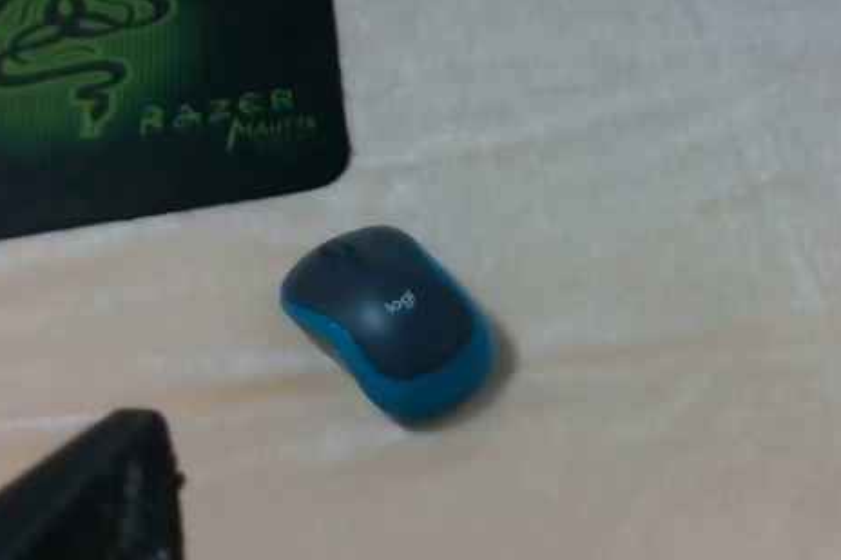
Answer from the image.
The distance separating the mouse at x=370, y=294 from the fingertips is 0.29 m.
